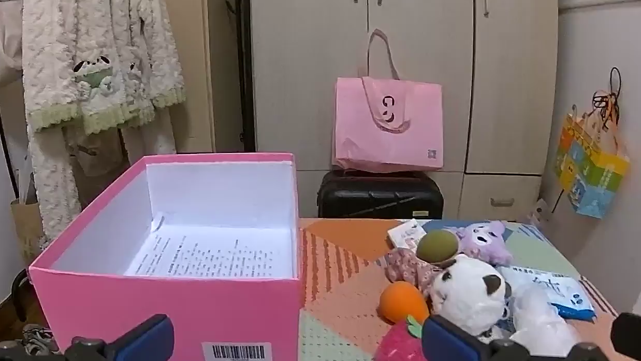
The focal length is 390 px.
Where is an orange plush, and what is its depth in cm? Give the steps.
Position in the image: (400, 302)
Endpoints: (379, 300), (426, 303)
Span in pixels = √((426 - 379)² + (303 - 300)²) = 47 px
Real span ≈ 4.5 cm
Distance = focal length × real span / span in pixels = 390 × 4.5 / 47 = 37.3 cm
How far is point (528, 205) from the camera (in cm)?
127.1
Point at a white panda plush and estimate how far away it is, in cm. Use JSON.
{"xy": [469, 292], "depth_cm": 30.9}
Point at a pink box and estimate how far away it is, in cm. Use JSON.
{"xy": [190, 238], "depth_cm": 50.8}
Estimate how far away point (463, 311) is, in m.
0.31
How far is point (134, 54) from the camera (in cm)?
98.1
